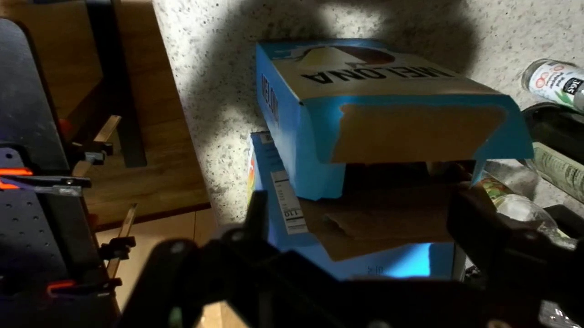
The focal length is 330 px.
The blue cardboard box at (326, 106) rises 0.244 meters from the work surface.
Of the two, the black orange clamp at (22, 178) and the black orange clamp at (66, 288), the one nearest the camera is the black orange clamp at (22, 178).
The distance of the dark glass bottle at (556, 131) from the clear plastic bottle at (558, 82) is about 0.075 meters.
